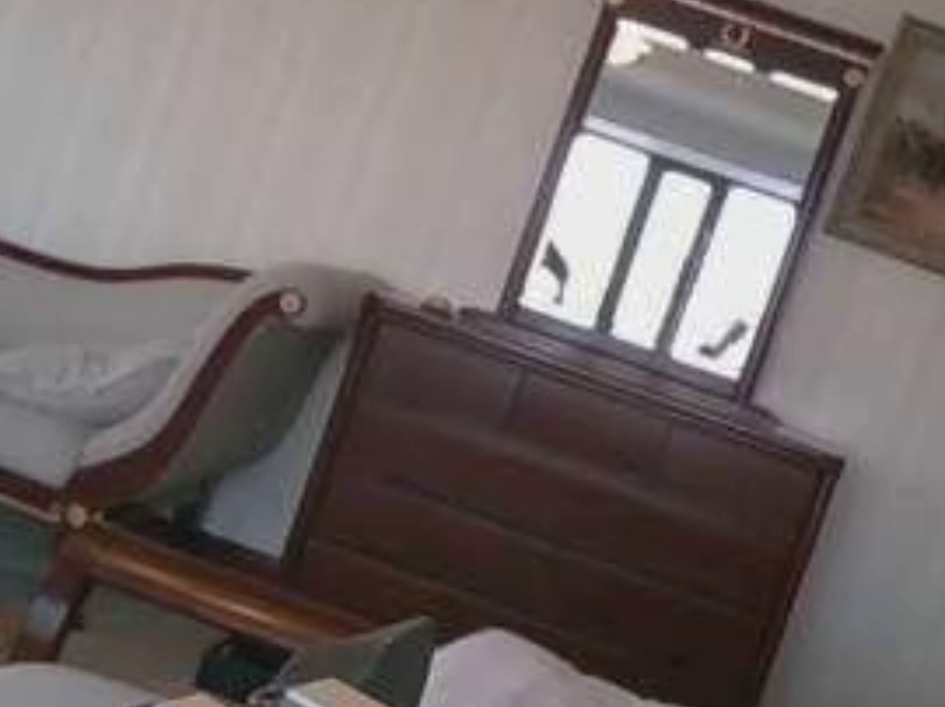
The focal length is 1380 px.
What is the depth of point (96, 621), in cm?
302.6
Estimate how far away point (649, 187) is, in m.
3.582
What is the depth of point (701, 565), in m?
3.145
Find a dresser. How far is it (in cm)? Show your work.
Location: (519, 484)
Endpoints: (326, 435), (796, 586)
Span in pixels = √((796 - 326)² + (586 - 435)²) = 494 px
True span ≈ 112.8 cm
Depth = focal length · true span / span in pixels = 1380 · 112.8 / 494 = 315.1 cm
